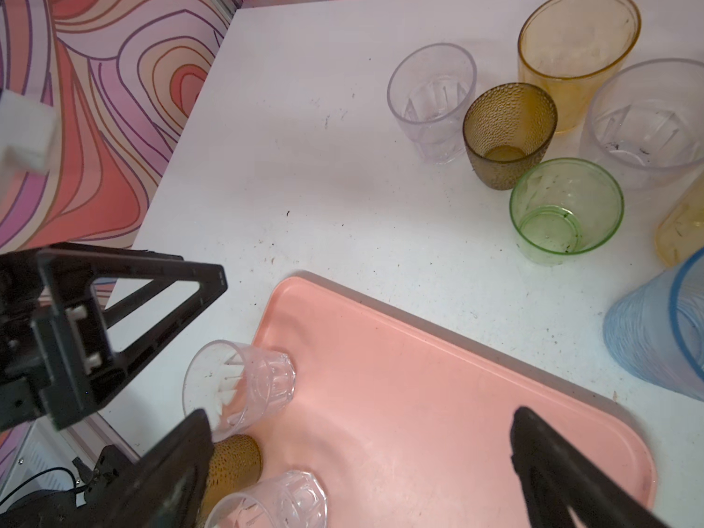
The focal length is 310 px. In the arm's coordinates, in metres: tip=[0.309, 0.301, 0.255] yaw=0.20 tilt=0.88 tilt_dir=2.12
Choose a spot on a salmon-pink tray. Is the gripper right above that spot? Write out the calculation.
Salmon-pink tray: at (394, 421)
Spot straight below the gripper: (449, 383)
Offset right in the picture: about -0.057 m
Offset up in the picture: about -0.033 m
Picture right, in the arm's axes = (cos(yaw), sin(yaw)) = (cos(0.20), sin(0.20)) = (0.980, 0.199)
Picture up, in the arm's axes = (-sin(yaw), cos(yaw)) = (-0.199, 0.980)
Move = offset right * picture right + offset up * picture up = -0.057 * (0.980, 0.199) + (-0.033) * (-0.199, 0.980) = (-0.049, -0.044) m
New position = tip + move = (0.309, 0.301) + (-0.049, -0.044) = (0.260, 0.257) m
Length of the move = sqrt((-0.049)^2 + (-0.044)^2) = 0.066 m
Lined up (within 0.02 m)? 0.066 >= 0.02, so no
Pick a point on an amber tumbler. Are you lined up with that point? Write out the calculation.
Amber tumbler: at (512, 115)
Spot straight below the gripper: (449, 383)
Offset right in the picture: about 0.089 m
Offset up in the picture: about 0.229 m
Picture right, in the arm's axes = (cos(yaw), sin(yaw)) = (cos(0.20), sin(0.20)) = (0.980, 0.199)
Picture up, in the arm's axes = (-sin(yaw), cos(yaw)) = (-0.199, 0.980)
Move = offset right * picture right + offset up * picture up = 0.089 * (0.980, 0.199) + 0.229 * (-0.199, 0.980) = (0.042, 0.242) m
New position = tip + move = (0.309, 0.301) + (0.042, 0.242) = (0.351, 0.543) m
Length of the move = sqrt(0.042^2 + 0.242^2) = 0.246 m
Lined up (within 0.02 m)? 0.246 >= 0.02, so no
